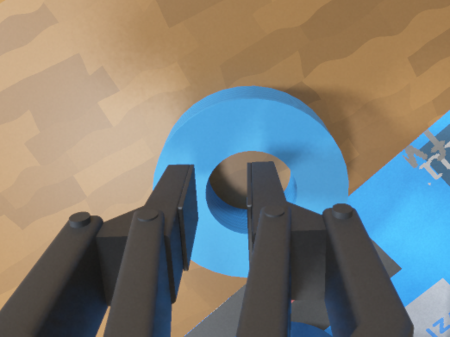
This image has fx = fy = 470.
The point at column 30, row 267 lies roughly 10cm from the fingertips.
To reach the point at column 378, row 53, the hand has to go right.
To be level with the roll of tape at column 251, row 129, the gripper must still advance 2cm.
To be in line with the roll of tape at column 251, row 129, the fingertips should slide 1cm right.
